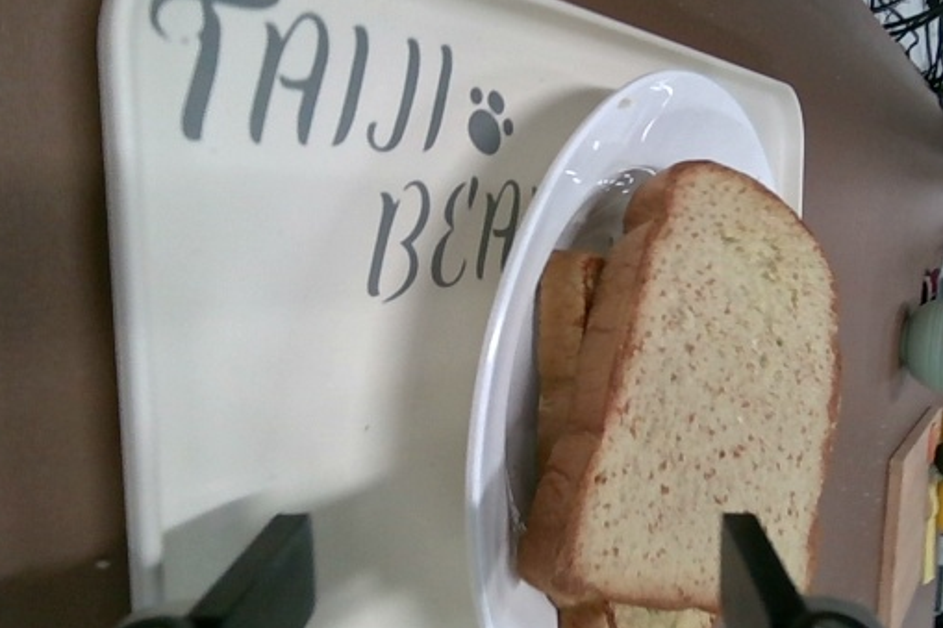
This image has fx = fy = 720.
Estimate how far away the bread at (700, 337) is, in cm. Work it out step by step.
Real size ≈ 14.0 cm
Endpoints: (662, 607), (725, 166)
Size in pixels = √((725 − 662)² + (607 − 166)²) = 445 px
Distance from the camera = focal length × real size ÷ size in pixels = 720 × 14.0 ÷ 445 = 22.7 cm
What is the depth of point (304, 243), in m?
0.166
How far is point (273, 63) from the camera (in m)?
0.157
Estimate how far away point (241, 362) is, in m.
0.155
